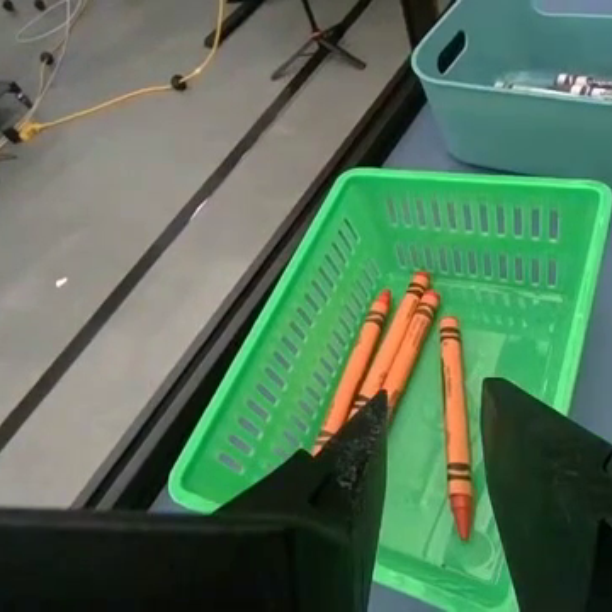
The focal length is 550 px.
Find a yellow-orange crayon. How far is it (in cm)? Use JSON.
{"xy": [420, 281], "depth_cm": 25.6}
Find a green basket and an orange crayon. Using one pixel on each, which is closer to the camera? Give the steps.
Green basket: pixel (504, 235), depth ~ 23.0 cm
Orange crayon: pixel (458, 444), depth ~ 20.7 cm
Comparison: 20.7 < 23.0
Closer to the camera: orange crayon
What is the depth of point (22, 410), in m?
1.436
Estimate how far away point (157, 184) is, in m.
1.900
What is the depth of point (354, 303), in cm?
25.1
